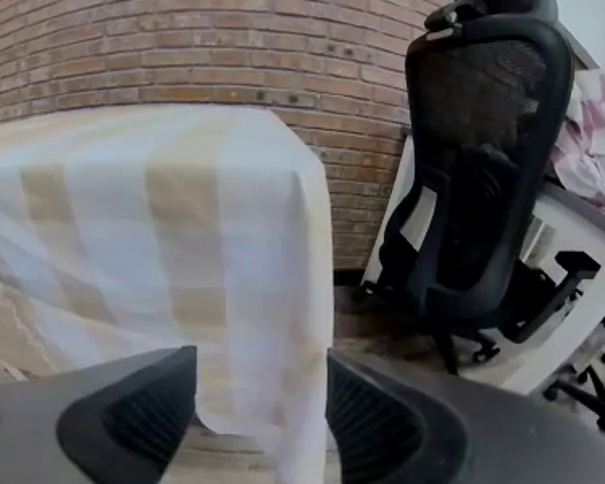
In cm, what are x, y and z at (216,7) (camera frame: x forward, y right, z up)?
(52.6, -22.8, 71.5)

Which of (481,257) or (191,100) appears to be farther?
(191,100)

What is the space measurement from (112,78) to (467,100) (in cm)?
100.7

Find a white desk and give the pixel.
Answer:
(600, 247)

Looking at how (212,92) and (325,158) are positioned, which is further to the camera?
(325,158)

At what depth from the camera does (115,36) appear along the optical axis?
48.3cm

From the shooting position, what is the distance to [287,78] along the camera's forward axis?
0.690m

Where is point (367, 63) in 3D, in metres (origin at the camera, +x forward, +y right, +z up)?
(0.708, 0.236, 0.589)

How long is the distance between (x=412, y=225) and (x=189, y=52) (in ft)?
2.756

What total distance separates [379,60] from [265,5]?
0.413 meters

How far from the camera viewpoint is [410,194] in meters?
0.739

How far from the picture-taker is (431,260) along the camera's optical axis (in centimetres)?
60.0

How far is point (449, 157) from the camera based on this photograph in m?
0.546

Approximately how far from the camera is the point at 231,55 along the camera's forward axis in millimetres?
617

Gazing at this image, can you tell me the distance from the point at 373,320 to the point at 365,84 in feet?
3.035

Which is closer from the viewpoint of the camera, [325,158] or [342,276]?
[325,158]

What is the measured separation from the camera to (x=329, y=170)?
886 millimetres

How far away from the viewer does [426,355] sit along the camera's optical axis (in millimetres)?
923
